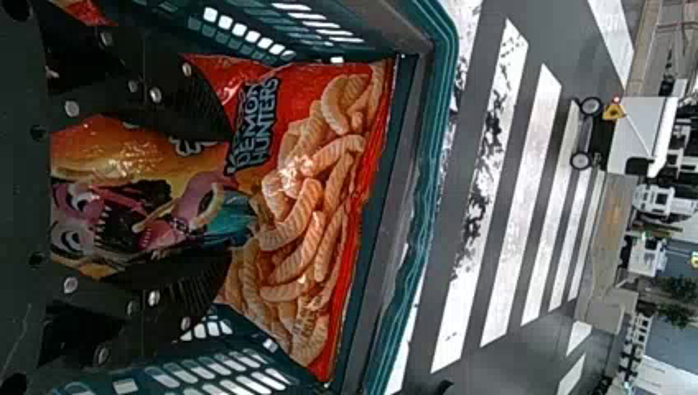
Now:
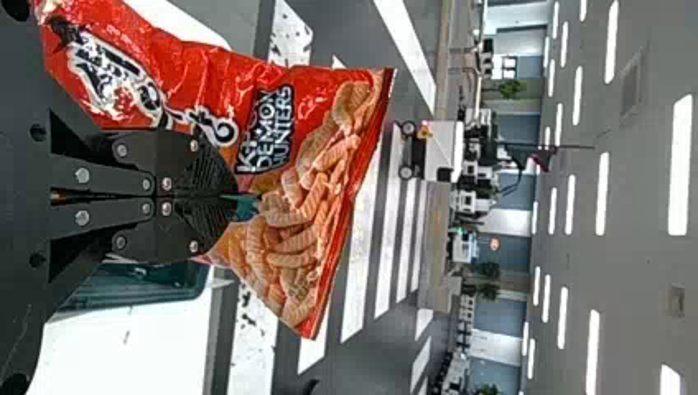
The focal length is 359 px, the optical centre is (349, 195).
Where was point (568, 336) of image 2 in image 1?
out of view
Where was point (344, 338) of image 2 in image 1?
[485, 342]
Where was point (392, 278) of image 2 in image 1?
[547, 282]
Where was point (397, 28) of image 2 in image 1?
out of view
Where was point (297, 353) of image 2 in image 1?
[432, 350]
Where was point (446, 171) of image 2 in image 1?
[642, 162]
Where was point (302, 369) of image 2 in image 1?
[435, 368]
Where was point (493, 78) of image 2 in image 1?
out of view
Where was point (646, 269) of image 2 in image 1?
out of view
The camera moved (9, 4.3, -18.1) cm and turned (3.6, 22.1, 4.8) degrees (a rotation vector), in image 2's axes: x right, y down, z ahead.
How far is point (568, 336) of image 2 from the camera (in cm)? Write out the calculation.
Same point in image 1: out of view, so can't triangulate
Depth by eye ~ 677.1 cm
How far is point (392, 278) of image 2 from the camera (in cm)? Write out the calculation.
Same point in image 1: (547, 282)
Lens distortion: small
With the camera's turn undone = (547, 282) rotated by (-3.6, -22.1, -4.8) degrees = (400, 284)
Shift in x = 400 - 392 = 8 px, too small to triangulate
Depth by eye ~ 457.3 cm
